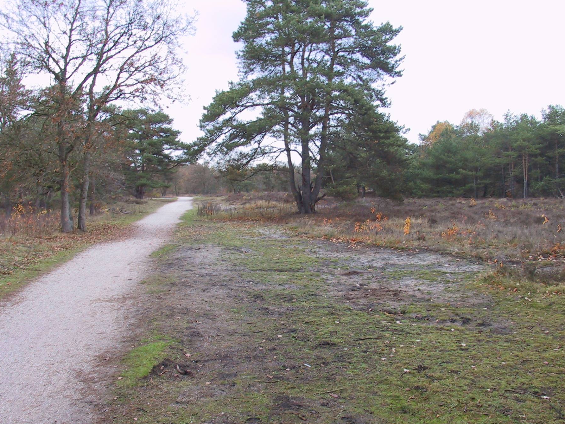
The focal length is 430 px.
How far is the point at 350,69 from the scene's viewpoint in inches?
852

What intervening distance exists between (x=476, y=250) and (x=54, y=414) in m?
9.30

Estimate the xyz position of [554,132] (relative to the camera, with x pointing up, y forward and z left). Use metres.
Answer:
(7.45, 39.04, -25.39)

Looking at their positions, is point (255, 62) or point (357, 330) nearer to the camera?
point (357, 330)

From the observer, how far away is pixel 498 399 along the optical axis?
3.42 m

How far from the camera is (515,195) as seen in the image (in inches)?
1726

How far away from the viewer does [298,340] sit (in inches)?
197

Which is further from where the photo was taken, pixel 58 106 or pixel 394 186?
pixel 394 186

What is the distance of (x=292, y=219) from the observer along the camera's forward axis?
21.4m

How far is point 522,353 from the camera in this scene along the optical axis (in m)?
4.26

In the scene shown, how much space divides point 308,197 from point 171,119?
27976 mm

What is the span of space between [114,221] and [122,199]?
21.4 meters

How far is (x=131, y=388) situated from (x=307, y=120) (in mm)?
18404

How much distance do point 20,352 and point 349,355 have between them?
12.1 feet

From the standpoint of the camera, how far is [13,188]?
2060 cm

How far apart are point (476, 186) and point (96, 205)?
122 ft

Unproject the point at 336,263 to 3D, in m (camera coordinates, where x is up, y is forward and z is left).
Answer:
(-1.19, 9.72, -1.25)

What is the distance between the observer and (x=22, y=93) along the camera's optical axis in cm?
1508

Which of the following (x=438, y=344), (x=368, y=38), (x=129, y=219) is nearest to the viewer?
(x=438, y=344)

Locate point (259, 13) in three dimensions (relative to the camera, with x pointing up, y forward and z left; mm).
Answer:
(9765, 21128, 1134)

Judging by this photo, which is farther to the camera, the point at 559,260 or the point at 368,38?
the point at 368,38

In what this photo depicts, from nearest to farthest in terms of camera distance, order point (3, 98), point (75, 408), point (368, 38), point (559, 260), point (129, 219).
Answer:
point (75, 408) → point (559, 260) → point (3, 98) → point (368, 38) → point (129, 219)

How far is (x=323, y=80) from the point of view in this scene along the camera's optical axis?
2001cm
